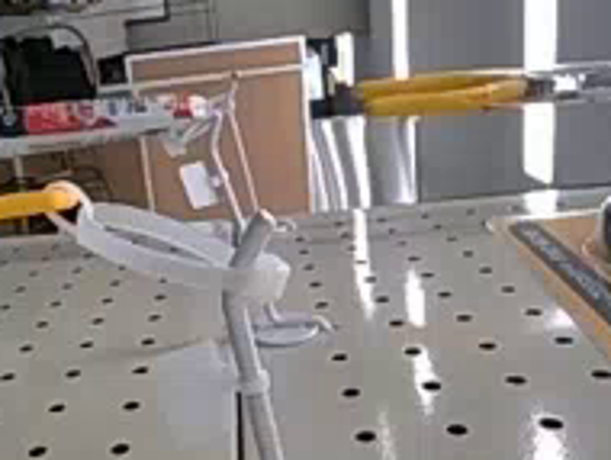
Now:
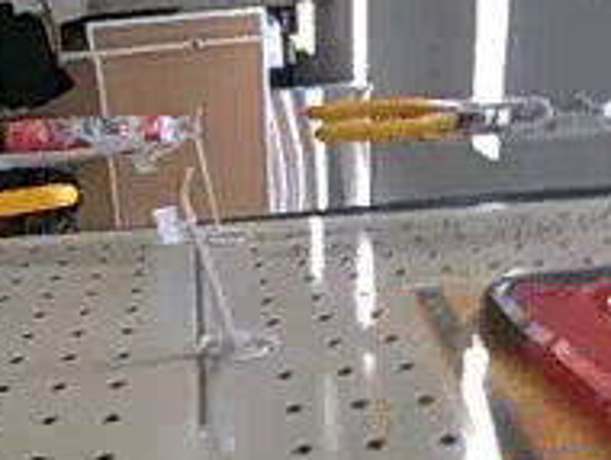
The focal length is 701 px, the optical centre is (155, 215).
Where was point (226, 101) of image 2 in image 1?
[266, 128]
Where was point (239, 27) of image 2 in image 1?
[278, 56]
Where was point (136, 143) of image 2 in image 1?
[164, 120]
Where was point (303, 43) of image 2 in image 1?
[343, 75]
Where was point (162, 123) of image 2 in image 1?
[193, 102]
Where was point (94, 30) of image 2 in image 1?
[132, 62]
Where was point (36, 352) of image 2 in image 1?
[49, 340]
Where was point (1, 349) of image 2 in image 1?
[10, 338]
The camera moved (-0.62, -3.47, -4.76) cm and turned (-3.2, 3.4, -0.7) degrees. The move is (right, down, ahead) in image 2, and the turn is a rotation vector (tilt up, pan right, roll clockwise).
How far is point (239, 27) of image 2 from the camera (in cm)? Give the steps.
In image 1: (278, 56)
Lens distortion: small
With the camera's turn undone = (278, 56) rotated by (3.2, -3.4, 0.7) degrees = (239, 17)
Shift in y = 17 - 27 = -10 px
Pixels from centre = 17 - 215 = -198 px
Depth = (focal length * move down - pixels from centre * move ahead) / shift = (701 * (-3.47) - (-198) * (-4.76)) / (-10) = (-2432.47 - 942.48) / (-10) = -3374.95 / (-10) = 337.5 cm
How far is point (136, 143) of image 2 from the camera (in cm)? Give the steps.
In image 1: (164, 120)
Lens distortion: small
With the camera's turn undone = (164, 120) rotated by (3.2, -3.4, 0.7) degrees = (124, 80)
Shift in y = 80 - 143 = -63 px
Pixels from centre = 80 - 215 = -135 px
Depth = (focal length * move down - pixels from centre * move ahead) / shift = (701 * (-3.47) - (-135) * (-4.76)) / (-63) = (-2432.47 - 642.6) / (-63) = -3075.07 / (-63) = 48.8 cm
